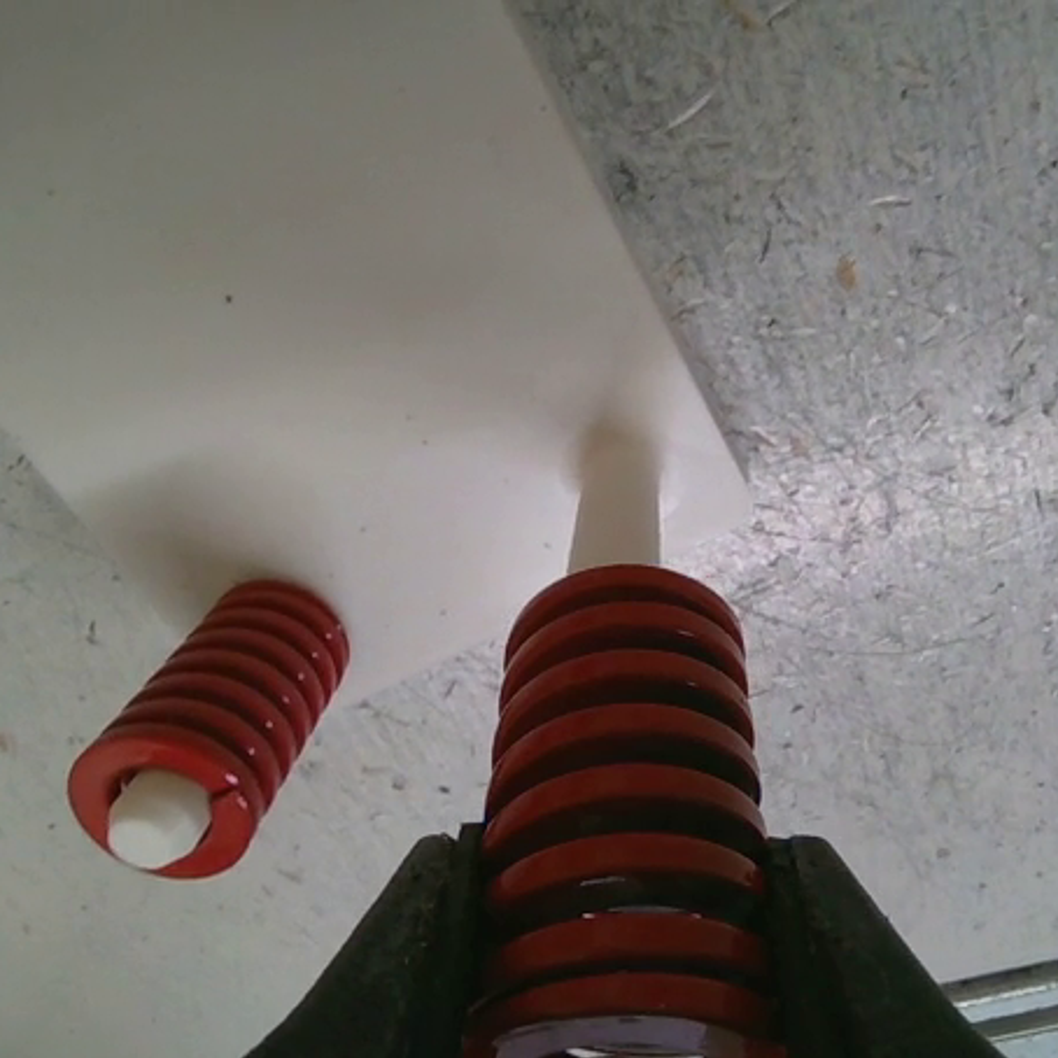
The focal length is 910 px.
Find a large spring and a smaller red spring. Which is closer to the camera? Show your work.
Large spring: pixel (625, 1000), depth ≈ 7.3 cm
Smaller red spring: pixel (227, 711), depth ≈ 14.7 cm
Comparison: 7.3 < 14.7
Closer: large spring
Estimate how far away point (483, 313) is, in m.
0.157
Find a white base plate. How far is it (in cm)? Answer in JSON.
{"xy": [278, 269], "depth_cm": 15.5}
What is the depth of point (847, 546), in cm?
19.1
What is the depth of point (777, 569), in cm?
19.4
